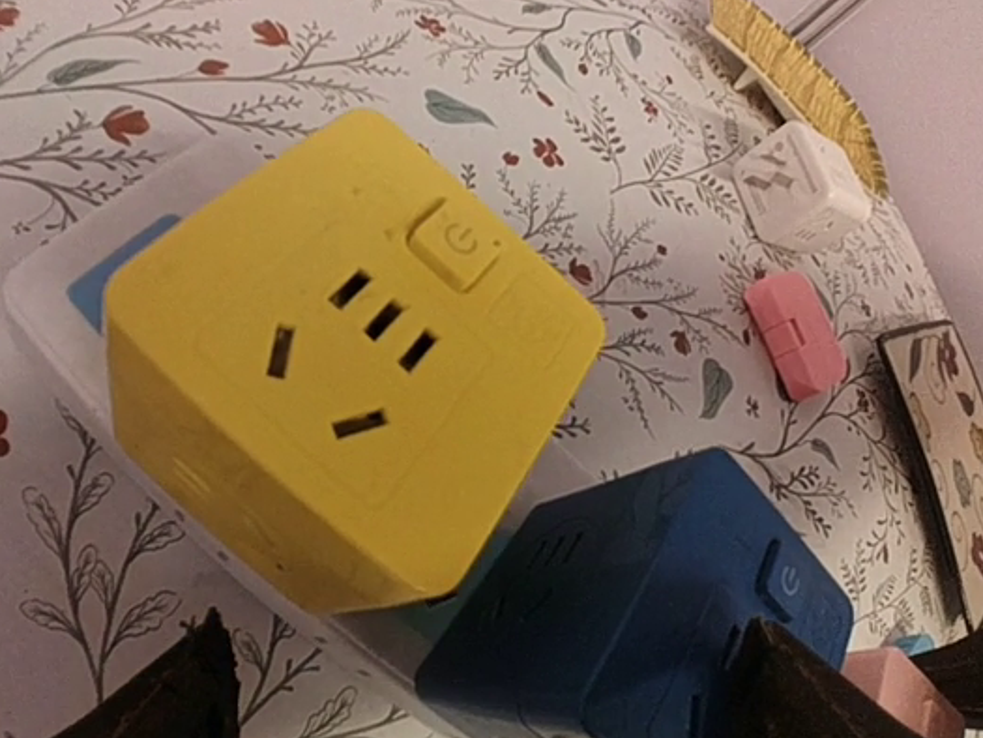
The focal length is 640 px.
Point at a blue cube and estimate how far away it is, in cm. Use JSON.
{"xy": [583, 664], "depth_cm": 8.5}
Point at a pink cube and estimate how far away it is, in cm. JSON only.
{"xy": [785, 306], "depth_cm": 29.2}
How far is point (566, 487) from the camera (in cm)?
16.7
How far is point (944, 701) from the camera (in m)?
0.124
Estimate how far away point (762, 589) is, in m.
0.102
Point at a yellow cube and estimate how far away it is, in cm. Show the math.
Location: (349, 362)
Opposite edges: (188, 219), (503, 514)
Span in the image = sqrt((503 - 188)^2 + (514 - 219)^2) = 432 px
Physical span ≈ 5.8 cm
Depth = focal length * physical span / span in the image = 640 * 5.8 / 432 = 8.6 cm
